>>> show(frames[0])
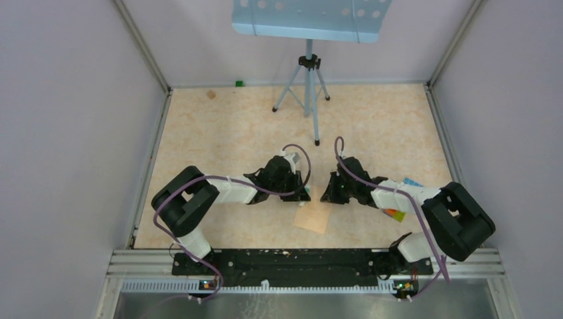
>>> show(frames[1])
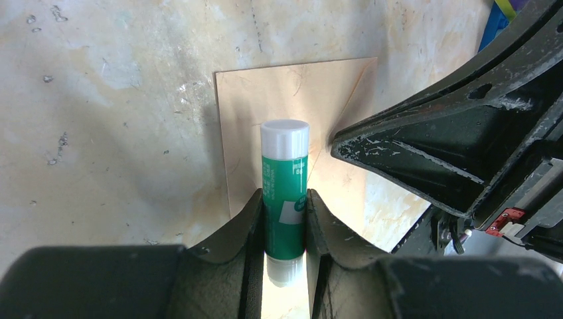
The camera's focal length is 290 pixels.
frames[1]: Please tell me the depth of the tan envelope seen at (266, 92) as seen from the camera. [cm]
13.7

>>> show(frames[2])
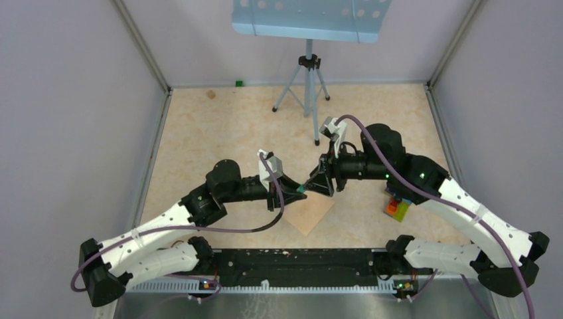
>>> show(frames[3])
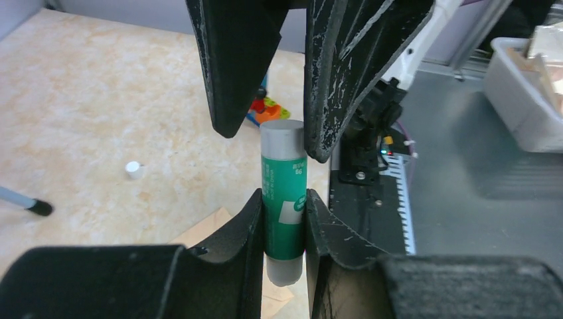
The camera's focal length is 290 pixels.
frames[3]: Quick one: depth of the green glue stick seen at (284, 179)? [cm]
11.4

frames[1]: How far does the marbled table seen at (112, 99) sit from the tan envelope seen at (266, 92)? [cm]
6.5

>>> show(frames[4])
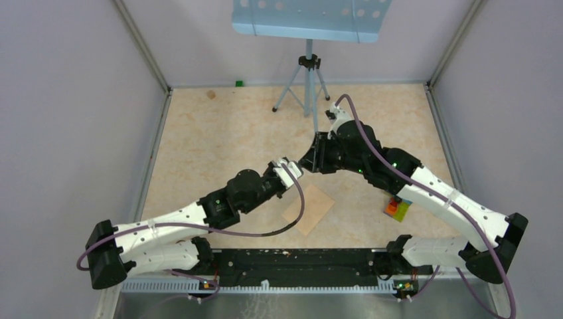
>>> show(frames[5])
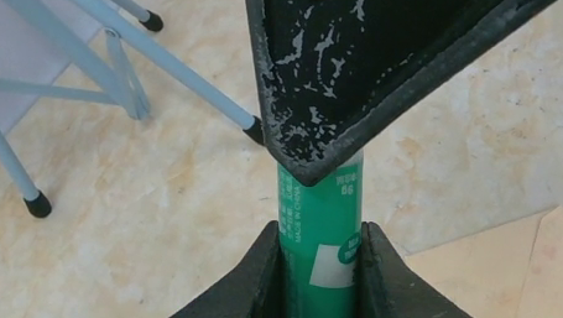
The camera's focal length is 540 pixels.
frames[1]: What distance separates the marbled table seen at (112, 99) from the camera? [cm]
9.8

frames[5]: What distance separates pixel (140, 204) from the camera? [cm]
49.6

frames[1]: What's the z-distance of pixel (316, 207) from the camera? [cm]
11.9

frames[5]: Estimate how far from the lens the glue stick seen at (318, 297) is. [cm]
12.0

